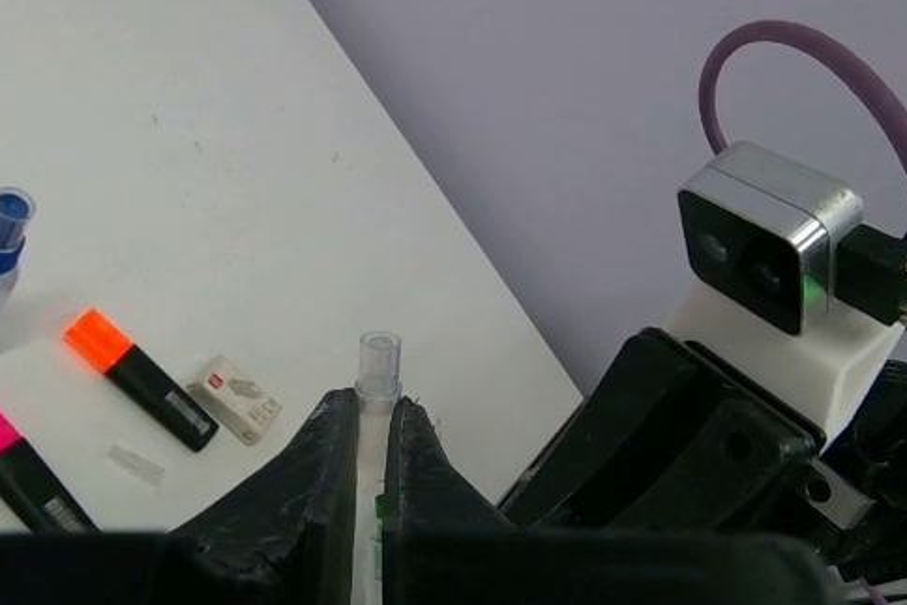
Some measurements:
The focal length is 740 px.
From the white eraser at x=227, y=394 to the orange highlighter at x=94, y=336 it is 0.087 m.
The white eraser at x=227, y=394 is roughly 0.032 m across.
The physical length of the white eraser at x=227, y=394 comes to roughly 0.054 m.
